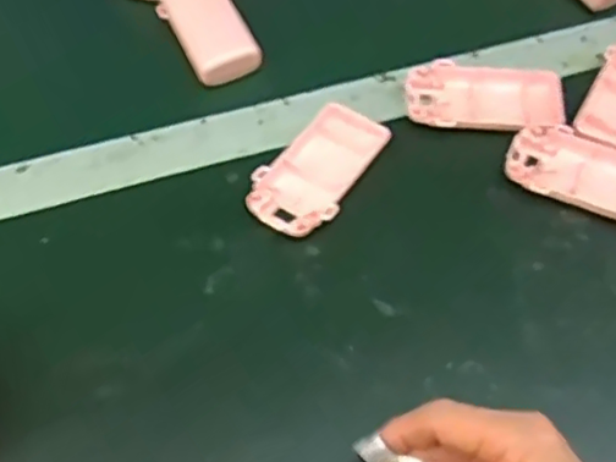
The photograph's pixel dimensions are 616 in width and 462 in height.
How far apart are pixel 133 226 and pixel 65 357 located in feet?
0.28

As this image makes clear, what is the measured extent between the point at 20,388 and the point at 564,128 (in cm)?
35.1

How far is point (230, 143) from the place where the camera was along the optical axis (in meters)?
0.50

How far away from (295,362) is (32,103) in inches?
15.11

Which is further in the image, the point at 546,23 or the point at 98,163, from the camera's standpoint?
the point at 546,23

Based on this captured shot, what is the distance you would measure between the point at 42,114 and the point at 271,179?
0.30 meters

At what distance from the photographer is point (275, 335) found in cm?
42.6

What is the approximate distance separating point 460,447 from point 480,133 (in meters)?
0.23

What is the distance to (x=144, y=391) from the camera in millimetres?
424

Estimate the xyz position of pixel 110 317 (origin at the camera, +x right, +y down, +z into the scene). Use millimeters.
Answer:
(-113, 49, 439)

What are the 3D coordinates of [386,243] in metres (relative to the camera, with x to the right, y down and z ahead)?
(0.045, 0.007, 0.444)

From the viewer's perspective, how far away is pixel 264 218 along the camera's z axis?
453 millimetres

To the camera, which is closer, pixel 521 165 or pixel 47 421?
pixel 47 421

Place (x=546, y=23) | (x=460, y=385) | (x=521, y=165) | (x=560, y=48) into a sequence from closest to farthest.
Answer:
(x=460, y=385) < (x=521, y=165) < (x=560, y=48) < (x=546, y=23)

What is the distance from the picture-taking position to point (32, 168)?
0.49 meters

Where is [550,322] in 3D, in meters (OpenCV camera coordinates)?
(0.133, 0.050, 0.425)

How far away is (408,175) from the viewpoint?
470 mm

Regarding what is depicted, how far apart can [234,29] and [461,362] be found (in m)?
0.29

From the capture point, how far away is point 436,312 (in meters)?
0.43

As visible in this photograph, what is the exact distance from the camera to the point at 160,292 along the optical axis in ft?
1.45

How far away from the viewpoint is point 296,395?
1.364 feet

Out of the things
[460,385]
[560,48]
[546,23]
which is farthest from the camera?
[546,23]

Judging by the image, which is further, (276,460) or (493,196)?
(493,196)
